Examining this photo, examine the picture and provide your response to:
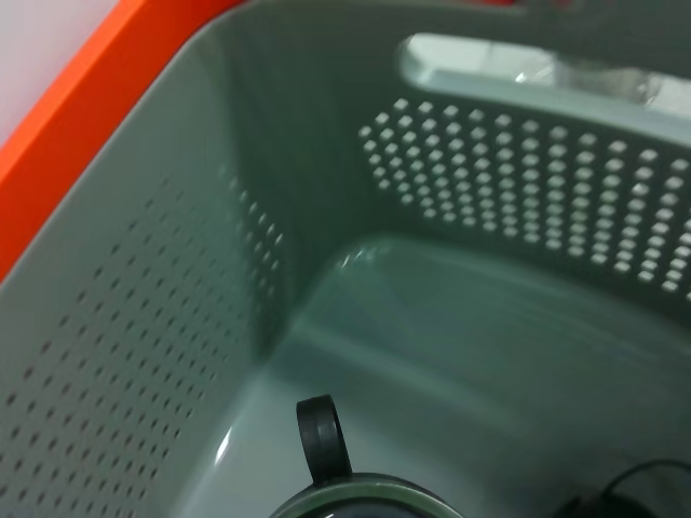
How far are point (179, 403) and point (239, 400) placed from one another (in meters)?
0.046

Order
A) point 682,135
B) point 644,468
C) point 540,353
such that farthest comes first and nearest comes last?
point 540,353 → point 644,468 → point 682,135

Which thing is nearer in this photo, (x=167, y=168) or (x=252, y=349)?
(x=167, y=168)

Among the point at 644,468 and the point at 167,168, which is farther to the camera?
the point at 644,468

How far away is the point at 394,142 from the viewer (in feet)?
0.918

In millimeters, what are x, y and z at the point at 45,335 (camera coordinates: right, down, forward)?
(-100, 24, 228)

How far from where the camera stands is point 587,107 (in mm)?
221

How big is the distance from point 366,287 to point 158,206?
140mm

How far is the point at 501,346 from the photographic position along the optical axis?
323mm

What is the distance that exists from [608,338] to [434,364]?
82 millimetres

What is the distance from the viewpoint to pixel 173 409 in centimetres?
30.5

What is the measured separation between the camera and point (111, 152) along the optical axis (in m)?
0.223

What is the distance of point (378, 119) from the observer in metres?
0.269

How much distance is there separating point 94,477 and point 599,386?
0.735 feet

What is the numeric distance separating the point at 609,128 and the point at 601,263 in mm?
93

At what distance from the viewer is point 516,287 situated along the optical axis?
1.086ft

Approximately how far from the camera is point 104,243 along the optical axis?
23.5 cm

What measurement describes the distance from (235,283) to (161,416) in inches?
2.69

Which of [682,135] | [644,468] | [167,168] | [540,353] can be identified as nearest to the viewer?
[682,135]

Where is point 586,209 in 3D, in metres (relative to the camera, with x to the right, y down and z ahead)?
(0.099, -0.022, 0.264)

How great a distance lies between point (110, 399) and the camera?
26.7cm

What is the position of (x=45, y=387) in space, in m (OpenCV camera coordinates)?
(-0.104, 0.044, 0.236)

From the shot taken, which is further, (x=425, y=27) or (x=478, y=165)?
(x=478, y=165)
